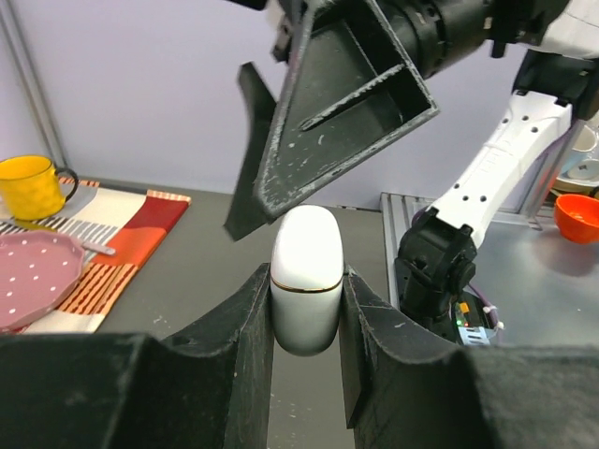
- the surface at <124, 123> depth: 0.754 m
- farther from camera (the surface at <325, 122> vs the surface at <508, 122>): the surface at <508, 122>
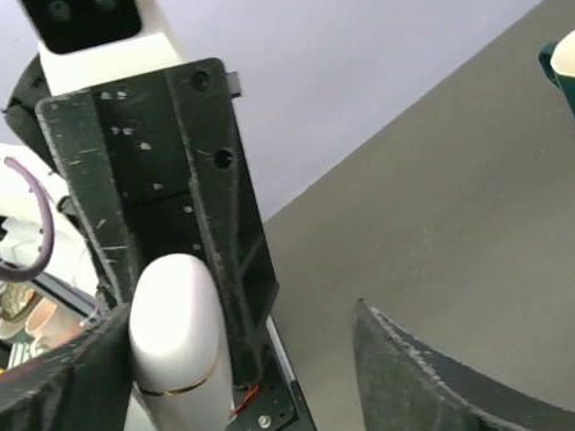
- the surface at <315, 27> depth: 0.734 m
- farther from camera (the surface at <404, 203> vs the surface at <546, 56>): the surface at <404, 203>
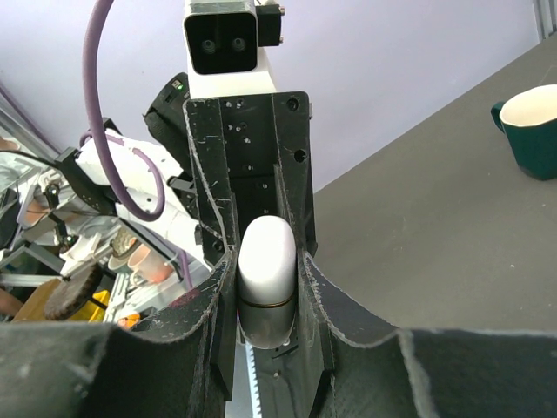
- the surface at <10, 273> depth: 2.670 m
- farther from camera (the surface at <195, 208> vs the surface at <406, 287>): the surface at <406, 287>
